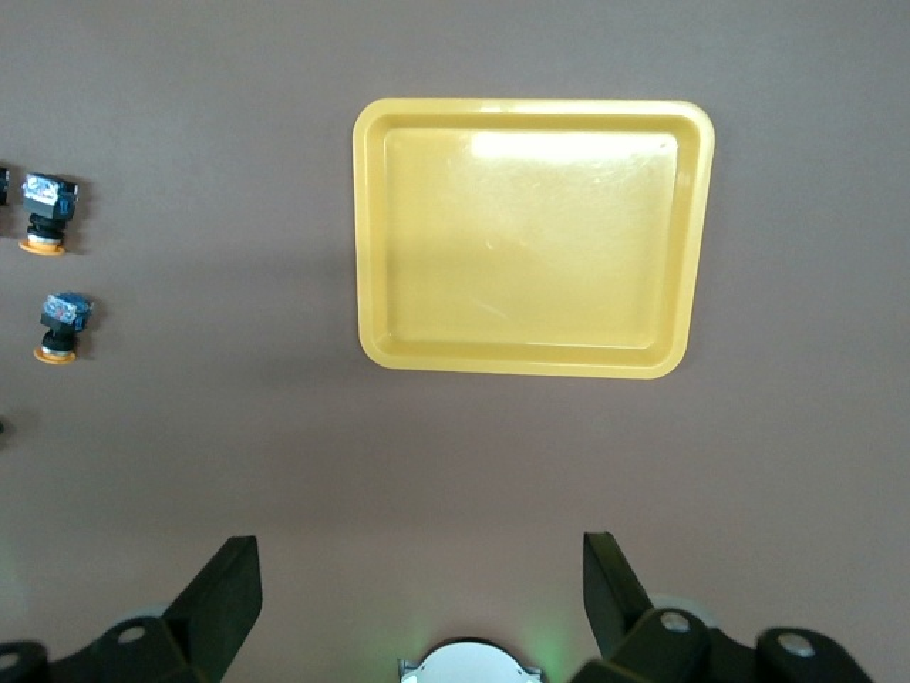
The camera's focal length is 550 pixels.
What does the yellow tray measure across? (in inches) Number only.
13

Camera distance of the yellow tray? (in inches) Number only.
22

